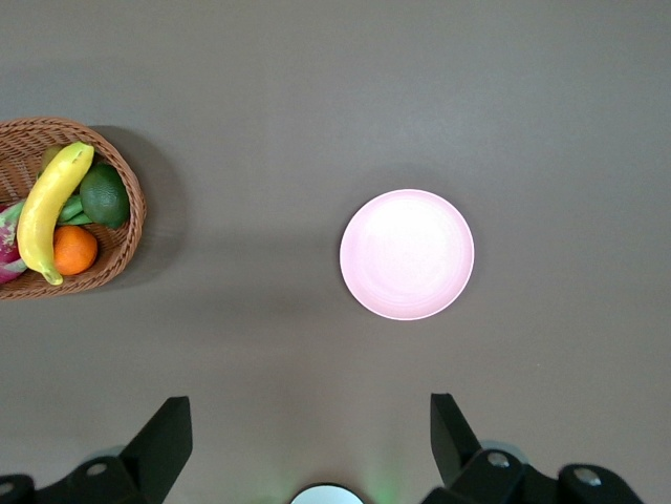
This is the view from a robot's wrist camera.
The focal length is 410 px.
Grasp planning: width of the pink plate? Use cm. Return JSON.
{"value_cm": 19.9}
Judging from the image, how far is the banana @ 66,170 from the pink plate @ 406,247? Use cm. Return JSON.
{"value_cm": 48.3}
